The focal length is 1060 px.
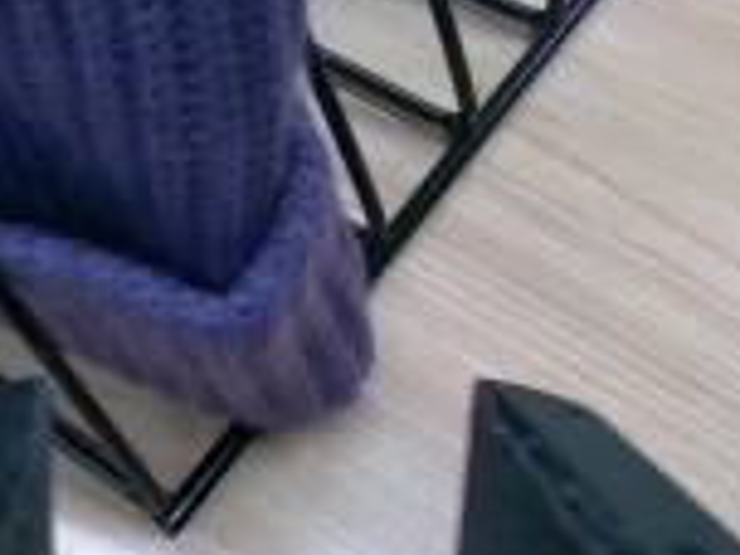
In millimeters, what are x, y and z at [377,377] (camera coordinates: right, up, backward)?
(1, -17, -186)

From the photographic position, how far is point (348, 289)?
0.498 ft

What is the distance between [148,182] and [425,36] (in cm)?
11.7

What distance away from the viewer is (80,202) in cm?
12.8

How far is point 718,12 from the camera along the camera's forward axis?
0.23 meters

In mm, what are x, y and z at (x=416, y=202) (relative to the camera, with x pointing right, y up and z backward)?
(7, 13, -202)

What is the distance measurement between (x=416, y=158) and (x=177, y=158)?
99 mm

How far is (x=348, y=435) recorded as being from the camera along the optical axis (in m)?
0.18

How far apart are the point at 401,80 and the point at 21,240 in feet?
0.35

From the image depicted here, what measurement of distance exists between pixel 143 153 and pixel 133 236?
16 mm

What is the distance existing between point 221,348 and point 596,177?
104 millimetres

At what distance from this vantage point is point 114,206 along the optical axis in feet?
0.41

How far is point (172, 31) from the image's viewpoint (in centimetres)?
10.5

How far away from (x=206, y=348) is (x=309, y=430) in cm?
5.3

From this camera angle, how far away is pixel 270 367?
14.1 centimetres

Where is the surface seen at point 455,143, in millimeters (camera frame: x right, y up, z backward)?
(15, 25, -210)

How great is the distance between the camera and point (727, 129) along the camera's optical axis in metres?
0.22

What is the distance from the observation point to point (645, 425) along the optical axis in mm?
186
